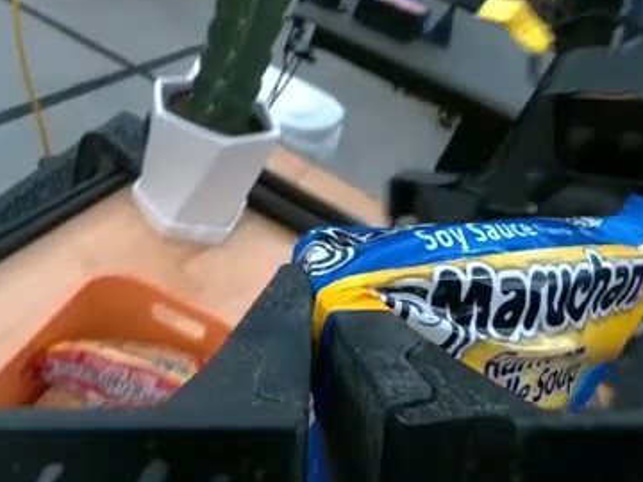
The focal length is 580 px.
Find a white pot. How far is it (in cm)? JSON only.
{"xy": [202, 166], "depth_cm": 57.2}
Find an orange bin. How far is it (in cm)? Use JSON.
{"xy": [122, 311], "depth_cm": 45.5}
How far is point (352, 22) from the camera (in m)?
1.044
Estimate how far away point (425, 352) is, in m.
0.071
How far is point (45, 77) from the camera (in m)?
2.620
